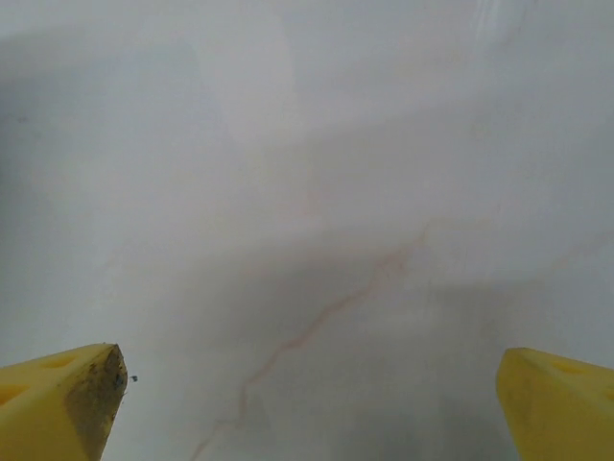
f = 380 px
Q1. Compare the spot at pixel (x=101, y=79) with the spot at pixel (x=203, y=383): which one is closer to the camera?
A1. The spot at pixel (x=203, y=383).

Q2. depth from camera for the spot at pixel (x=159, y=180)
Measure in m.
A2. Approximately 0.202 metres.

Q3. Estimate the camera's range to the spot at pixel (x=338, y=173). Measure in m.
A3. Approximately 0.186 metres.

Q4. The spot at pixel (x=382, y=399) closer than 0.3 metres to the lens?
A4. Yep.

